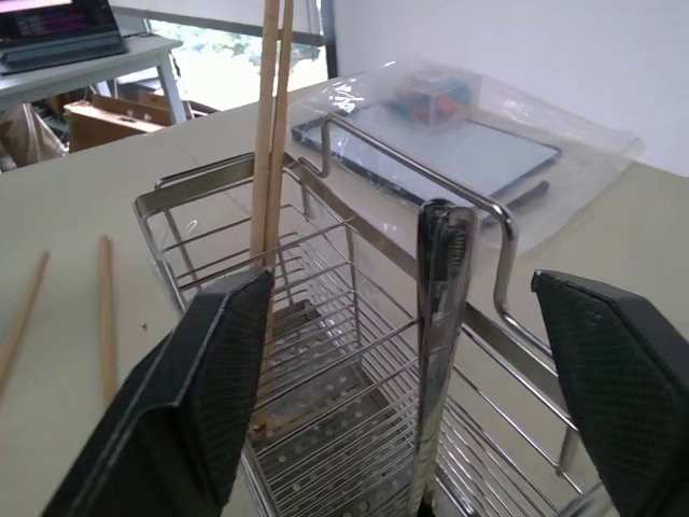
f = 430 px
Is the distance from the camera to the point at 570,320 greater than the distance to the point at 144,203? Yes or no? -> no
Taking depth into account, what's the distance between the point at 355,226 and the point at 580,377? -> 13.6 cm
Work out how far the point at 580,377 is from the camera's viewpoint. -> 8.0 cm
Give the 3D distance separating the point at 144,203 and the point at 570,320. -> 18.8 cm
